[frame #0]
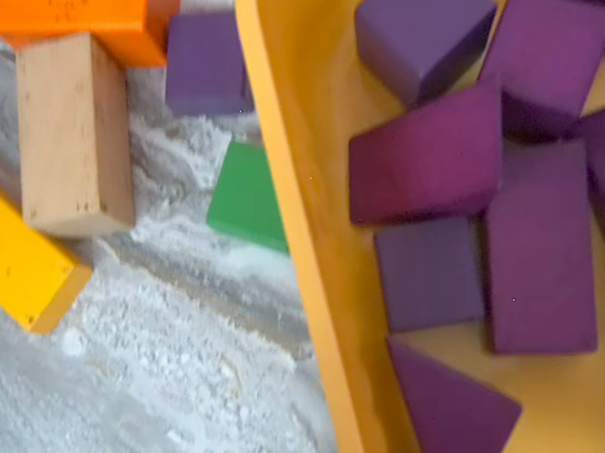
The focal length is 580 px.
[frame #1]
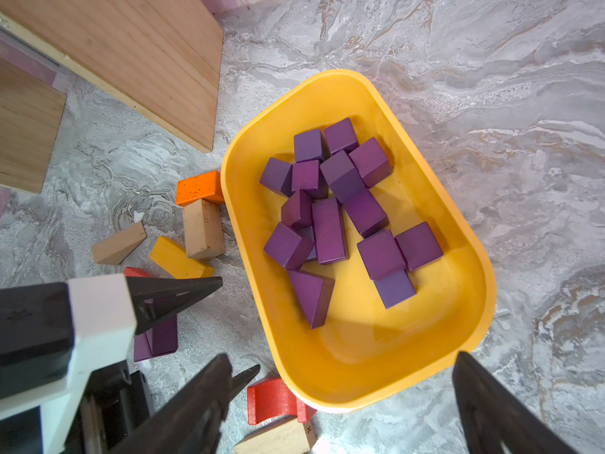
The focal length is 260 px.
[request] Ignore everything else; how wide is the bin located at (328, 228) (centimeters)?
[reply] About 16.3 cm.
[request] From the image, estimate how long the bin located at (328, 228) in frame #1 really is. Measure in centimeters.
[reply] About 24.7 cm.
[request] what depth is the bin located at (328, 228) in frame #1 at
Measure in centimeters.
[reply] About 25.0 cm.
